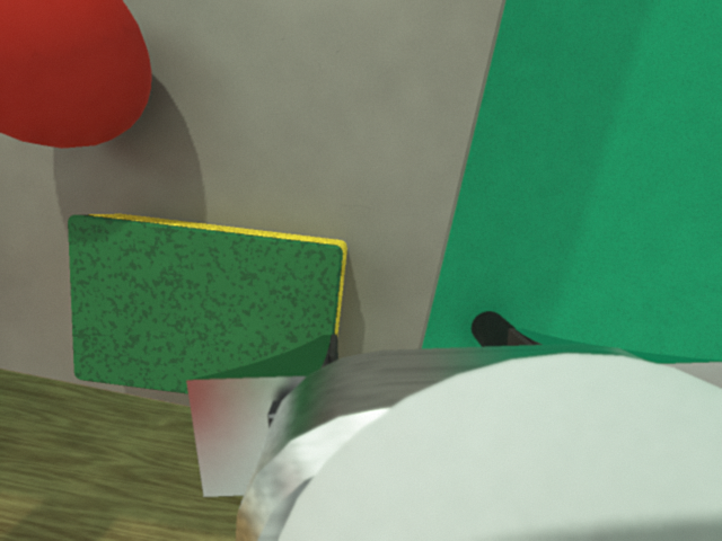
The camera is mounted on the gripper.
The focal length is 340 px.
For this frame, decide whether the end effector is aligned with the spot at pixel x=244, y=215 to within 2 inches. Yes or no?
No
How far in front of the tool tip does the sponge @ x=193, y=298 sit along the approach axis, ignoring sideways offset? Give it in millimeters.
21 millimeters from the fingertips.
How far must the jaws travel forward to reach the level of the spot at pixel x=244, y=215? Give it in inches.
1.9 inches along the approach axis.
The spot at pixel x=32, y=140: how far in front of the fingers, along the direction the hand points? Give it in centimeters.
1.3 centimeters ahead.
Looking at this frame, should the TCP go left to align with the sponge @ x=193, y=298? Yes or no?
Yes
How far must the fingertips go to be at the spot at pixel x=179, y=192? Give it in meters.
About 0.133 meters from the spot at pixel x=179, y=192.
